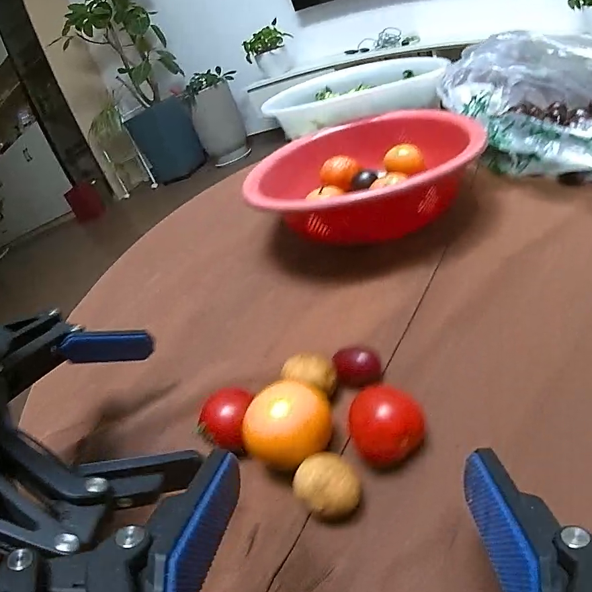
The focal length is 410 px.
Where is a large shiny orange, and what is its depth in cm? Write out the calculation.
Pixel: (287, 427)
Endpoints: (267, 463), (309, 386)
Size in the image = √((309 − 267)² + (463 − 386)²) = 88 px
True size ≈ 3.7 cm
Depth = focal length × true size ÷ size in the image = 410 × 3.7 ÷ 88 = 17.2 cm
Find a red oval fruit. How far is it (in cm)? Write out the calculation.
Pixel: (357, 366)
Endpoints: (334, 366), (382, 366)
Size in the image = 382 − 334 = 48 px
True size ≈ 2.3 cm
Depth = focal length × true size ÷ size in the image = 410 × 2.3 ÷ 48 = 19.6 cm
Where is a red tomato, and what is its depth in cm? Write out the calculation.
Pixel: (388, 424)
Endpoints: (356, 396), (412, 452)
Size in the image = √((412 − 356)² + (452 − 396)²) = 79 px
True size ≈ 3.2 cm
Depth = focal length × true size ÷ size in the image = 410 × 3.2 ÷ 79 = 16.6 cm
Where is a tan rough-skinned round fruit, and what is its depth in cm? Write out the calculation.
Pixel: (324, 482)
Endpoints: (308, 507), (349, 464)
Size in the image = √((349 − 308)² + (507 − 464)²) = 59 px
True size ≈ 2.3 cm
Depth = focal length × true size ÷ size in the image = 410 × 2.3 ÷ 59 = 16.0 cm
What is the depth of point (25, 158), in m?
2.501
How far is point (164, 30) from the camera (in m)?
1.770
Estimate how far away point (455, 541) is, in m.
0.141
